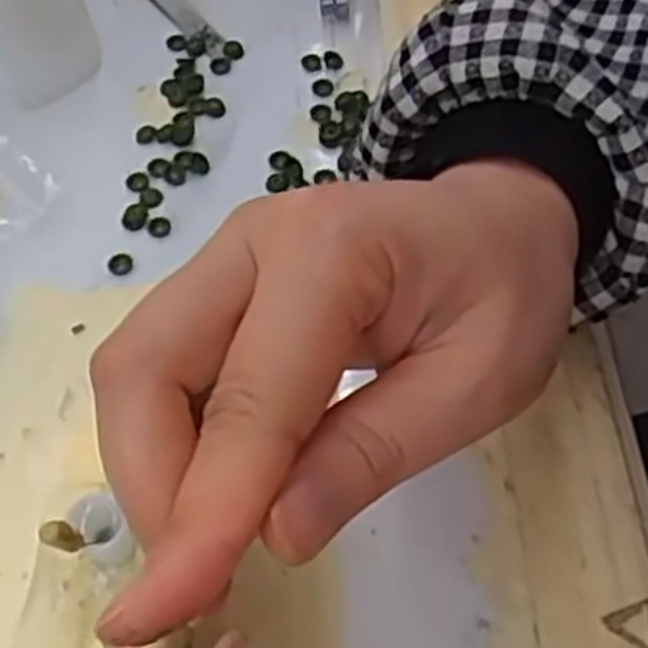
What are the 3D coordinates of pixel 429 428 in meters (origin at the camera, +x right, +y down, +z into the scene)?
(0.020, 0.020, 0.188)

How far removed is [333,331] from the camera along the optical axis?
7.05 inches

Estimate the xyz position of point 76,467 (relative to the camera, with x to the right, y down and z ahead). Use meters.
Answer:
(-0.064, 0.037, 0.252)

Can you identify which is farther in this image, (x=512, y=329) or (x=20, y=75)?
(x=20, y=75)

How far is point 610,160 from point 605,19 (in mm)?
65

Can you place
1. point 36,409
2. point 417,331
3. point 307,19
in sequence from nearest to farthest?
point 417,331 → point 36,409 → point 307,19

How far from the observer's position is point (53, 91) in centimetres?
37.4

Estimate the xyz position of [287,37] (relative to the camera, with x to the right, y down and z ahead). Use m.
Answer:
(-0.014, -0.114, 0.383)

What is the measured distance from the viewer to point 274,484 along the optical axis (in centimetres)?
16.9

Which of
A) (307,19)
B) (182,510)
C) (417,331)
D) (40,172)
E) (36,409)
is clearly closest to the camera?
(182,510)

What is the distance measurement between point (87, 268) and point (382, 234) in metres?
0.169

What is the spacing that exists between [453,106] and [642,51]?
6.0cm

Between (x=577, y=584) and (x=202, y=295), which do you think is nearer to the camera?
(x=202, y=295)

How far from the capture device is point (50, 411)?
0.984 ft

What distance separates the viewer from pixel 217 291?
7.38 inches

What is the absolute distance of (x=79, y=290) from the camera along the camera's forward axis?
1.063 ft

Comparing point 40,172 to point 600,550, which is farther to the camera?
point 40,172

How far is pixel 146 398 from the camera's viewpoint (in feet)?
0.573

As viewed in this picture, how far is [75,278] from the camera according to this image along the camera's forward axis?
32.6 centimetres

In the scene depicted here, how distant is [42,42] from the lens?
14.18 inches

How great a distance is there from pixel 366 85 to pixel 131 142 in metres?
0.090

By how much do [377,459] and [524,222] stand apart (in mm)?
69

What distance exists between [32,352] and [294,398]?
0.165 m
